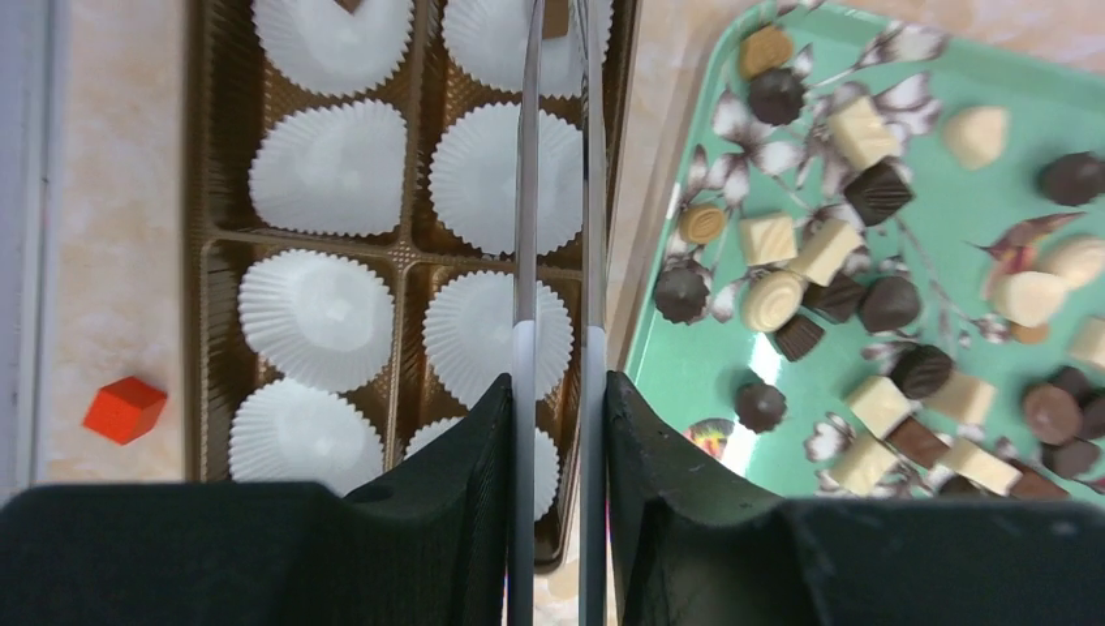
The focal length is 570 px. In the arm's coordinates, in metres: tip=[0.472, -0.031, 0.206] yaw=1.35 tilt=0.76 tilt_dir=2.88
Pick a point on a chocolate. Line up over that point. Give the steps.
Chocolate: at (891, 299)
Spot straight below the gripper: (550, 317)
Gap right in the picture ≈ 0.187 m
Gap up in the picture ≈ 0.010 m
Picture right, in the arm's axes = (cos(yaw), sin(yaw)) = (cos(1.35), sin(1.35)) = (0.219, 0.976)
Picture up, in the arm's axes = (-sin(yaw), cos(yaw)) = (-0.976, 0.219)
Move = gap right × picture right + gap up × picture up = 0.187 × (0.219, 0.976) + 0.010 × (-0.976, 0.219) = (0.031, 0.185) m
Goal = tip + move = (0.472, -0.031) + (0.031, 0.185) = (0.503, 0.154) m
Distance to move = √(0.031² + 0.185²) = 0.188 m
Lined up already (within 0.02 m)? 0.188 ≥ 0.02, so no
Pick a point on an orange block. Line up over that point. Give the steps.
Orange block: at (128, 403)
Spot straight below the gripper: (550, 317)
Gap right in the picture ≈ -0.232 m
Gap up in the picture ≈ -0.049 m
Picture right, in the arm's axes = (cos(yaw), sin(yaw)) = (cos(1.35), sin(1.35)) = (0.219, 0.976)
Picture up, in the arm's axes = (-sin(yaw), cos(yaw)) = (-0.976, 0.219)
Move = gap right × picture right + gap up × picture up = -0.232 × (0.219, 0.976) + (-0.049) × (-0.976, 0.219) = (-0.003, -0.237) m
Goal = tip + move = (0.472, -0.031) + (-0.003, -0.237) = (0.469, -0.268) m
Distance to move = √((-0.003)² + (-0.237)²) = 0.237 m
Lined up already (within 0.02 m)? 0.237 ≥ 0.02, so no
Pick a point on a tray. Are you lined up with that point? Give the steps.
Tray: at (243, 97)
Spot straight below the gripper: (550, 317)
Gap right in the picture ≈ -0.153 m
Gap up in the picture ≈ 0.109 m
Picture right, in the arm's axes = (cos(yaw), sin(yaw)) = (cos(1.35), sin(1.35)) = (0.219, 0.976)
Picture up, in the arm's axes = (-sin(yaw), cos(yaw)) = (-0.976, 0.219)
Move = gap right × picture right + gap up × picture up = -0.153 × (0.219, 0.976) + 0.109 × (-0.976, 0.219) = (-0.140, -0.125) m
Goal = tip + move = (0.472, -0.031) + (-0.140, -0.125) = (0.332, -0.156) m
Distance to move = √((-0.140)² + (-0.125)²) = 0.188 m
Lined up (within 0.02 m)? 0.188 ≥ 0.02, so no
